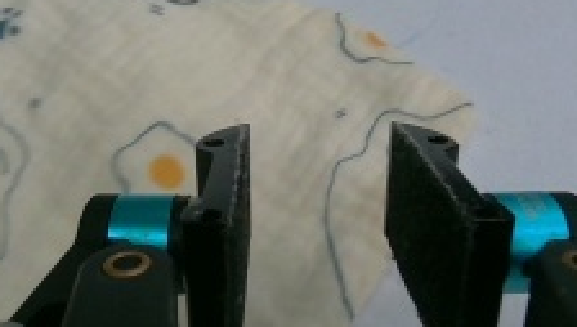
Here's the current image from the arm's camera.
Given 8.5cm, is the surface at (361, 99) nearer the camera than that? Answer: No.
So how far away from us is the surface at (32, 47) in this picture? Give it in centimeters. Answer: About 17.1cm.
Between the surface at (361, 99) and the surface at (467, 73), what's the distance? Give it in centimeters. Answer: About 3.7cm.
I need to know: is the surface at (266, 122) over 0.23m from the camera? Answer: No.
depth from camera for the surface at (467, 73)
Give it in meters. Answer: About 0.182m.
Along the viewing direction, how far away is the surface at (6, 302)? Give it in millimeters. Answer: About 133mm.
